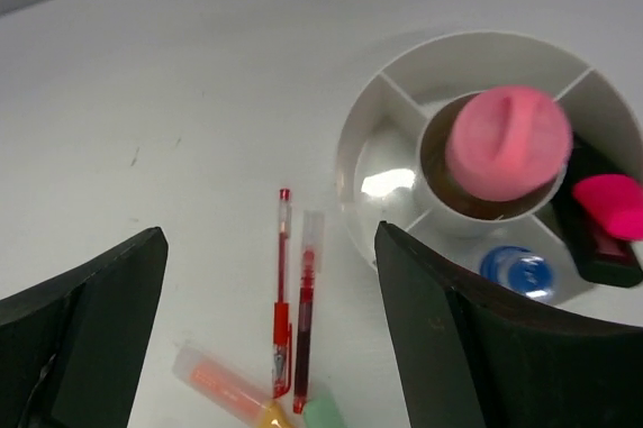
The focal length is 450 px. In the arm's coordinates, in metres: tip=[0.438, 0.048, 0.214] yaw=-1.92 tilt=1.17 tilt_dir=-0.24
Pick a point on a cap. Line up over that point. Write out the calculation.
Cap: at (512, 135)
Going straight down, the gripper lands at: (345, 271)
Offset right in the picture ≈ 0.083 m
Offset up in the picture ≈ 0.035 m
Picture right, in the arm's axes = (cos(yaw), sin(yaw)) = (cos(-1.92), sin(-1.92)) = (-0.342, -0.940)
Picture up, in the arm's axes = (-sin(yaw), cos(yaw)) = (0.940, -0.342)
Move = offset right × picture right + offset up × picture up = 0.083 × (-0.342, -0.940) + 0.035 × (0.940, -0.342) = (0.005, -0.090) m
Target = tip + move = (0.438, 0.048) + (0.005, -0.090) = (0.443, -0.042) m
Distance to move = √(0.005² + (-0.090)²) = 0.090 m
Lined up before the move (within 0.02 m)? 0.090 ≥ 0.02, so no
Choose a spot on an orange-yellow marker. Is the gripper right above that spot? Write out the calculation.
Orange-yellow marker: at (252, 404)
Going straight down, the gripper lands at: (345, 271)
Offset right in the picture ≈ -0.069 m
Offset up in the picture ≈ -0.089 m
Picture right, in the arm's axes = (cos(yaw), sin(yaw)) = (cos(-1.92), sin(-1.92)) = (-0.342, -0.940)
Picture up, in the arm's axes = (-sin(yaw), cos(yaw)) = (0.940, -0.342)
Move = offset right × picture right + offset up × picture up = -0.069 × (-0.342, -0.940) + (-0.089) × (0.940, -0.342) = (-0.060, 0.095) m
Target = tip + move = (0.438, 0.048) + (-0.060, 0.095) = (0.378, 0.143) m
Distance to move = √((-0.060)² + 0.095²) = 0.112 m
Lined up (within 0.02 m)? 0.112 ≥ 0.02, so no
